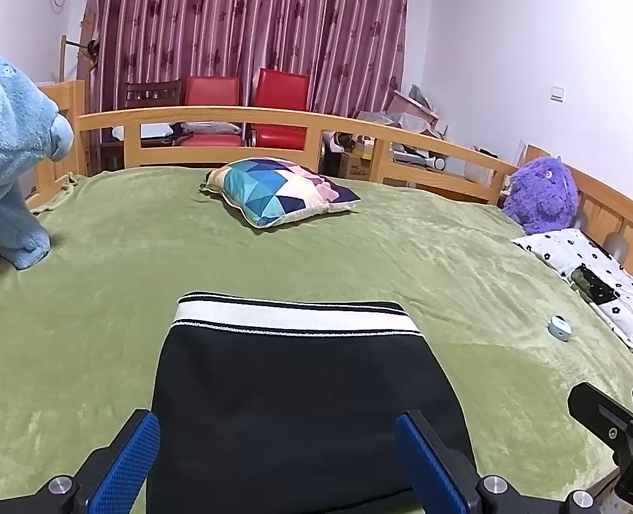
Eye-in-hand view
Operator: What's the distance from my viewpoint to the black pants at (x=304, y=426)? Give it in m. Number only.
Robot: 0.292
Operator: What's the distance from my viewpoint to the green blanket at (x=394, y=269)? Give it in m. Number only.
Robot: 0.732
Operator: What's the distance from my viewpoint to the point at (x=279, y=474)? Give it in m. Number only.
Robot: 0.244
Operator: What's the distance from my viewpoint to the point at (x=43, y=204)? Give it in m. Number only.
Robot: 0.774
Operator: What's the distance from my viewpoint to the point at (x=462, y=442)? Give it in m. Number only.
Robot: 0.305
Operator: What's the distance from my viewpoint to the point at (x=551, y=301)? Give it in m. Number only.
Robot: 0.781
